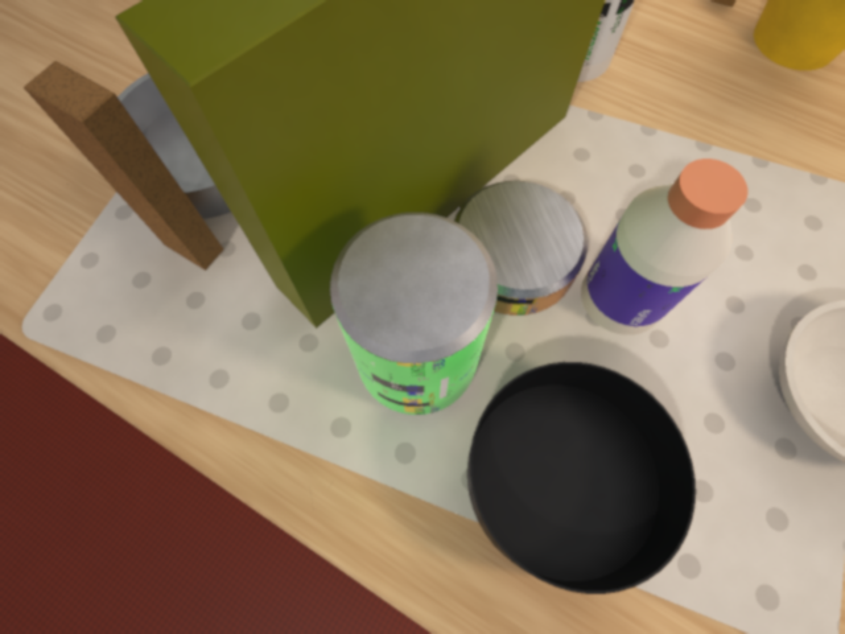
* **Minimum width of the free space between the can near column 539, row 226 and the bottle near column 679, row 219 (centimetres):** 0.6
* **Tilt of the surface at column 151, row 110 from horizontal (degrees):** 86
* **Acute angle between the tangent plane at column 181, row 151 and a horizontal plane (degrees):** 0
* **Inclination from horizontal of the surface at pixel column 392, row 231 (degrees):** 0
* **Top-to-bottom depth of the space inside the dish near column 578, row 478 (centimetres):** 3.8
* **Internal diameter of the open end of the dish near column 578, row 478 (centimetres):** 11.0
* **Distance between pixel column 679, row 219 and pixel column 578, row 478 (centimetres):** 15.0
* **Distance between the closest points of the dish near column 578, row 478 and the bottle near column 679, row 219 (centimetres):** 4.2
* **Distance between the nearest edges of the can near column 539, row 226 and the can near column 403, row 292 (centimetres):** 1.5
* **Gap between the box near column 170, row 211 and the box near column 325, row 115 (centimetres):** 4.8
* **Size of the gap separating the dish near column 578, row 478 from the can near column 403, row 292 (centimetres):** 1.7
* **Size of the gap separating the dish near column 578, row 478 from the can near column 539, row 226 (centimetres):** 4.5
